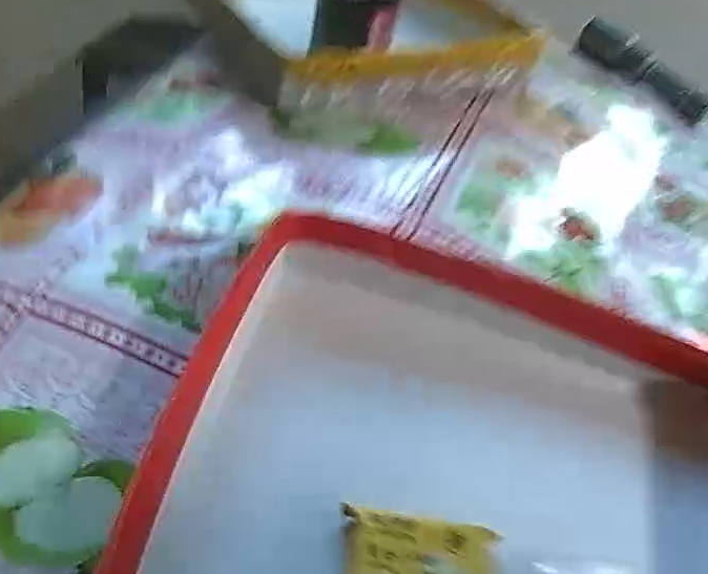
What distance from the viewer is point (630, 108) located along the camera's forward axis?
52.0cm

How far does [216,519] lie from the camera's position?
0.172 metres

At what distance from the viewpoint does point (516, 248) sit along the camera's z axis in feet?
1.022

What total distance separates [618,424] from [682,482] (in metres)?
0.034

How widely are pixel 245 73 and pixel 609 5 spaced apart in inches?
40.78

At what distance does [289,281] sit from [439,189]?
0.376 feet

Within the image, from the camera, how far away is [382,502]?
189 mm

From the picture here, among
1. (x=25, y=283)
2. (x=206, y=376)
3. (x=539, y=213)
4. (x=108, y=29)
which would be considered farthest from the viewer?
(x=108, y=29)

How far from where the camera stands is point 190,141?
32.2 cm

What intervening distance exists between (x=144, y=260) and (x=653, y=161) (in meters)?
0.392

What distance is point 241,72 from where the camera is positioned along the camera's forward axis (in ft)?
1.283

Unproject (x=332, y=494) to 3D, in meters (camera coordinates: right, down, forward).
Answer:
(-0.007, 0.062, 0.187)

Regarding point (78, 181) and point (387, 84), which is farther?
point (387, 84)

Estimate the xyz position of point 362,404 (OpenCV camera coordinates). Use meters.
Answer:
(0.003, 0.039, 0.212)

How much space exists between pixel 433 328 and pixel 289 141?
14.6cm

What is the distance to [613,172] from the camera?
1.374ft

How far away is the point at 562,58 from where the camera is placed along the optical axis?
1.785 ft

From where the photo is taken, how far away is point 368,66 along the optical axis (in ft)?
1.147

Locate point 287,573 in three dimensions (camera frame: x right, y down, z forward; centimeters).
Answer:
(-2.1, 7.8, 16.6)

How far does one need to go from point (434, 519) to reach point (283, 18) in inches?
16.57

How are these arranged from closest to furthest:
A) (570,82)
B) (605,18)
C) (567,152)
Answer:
(567,152)
(570,82)
(605,18)

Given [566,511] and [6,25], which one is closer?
[566,511]
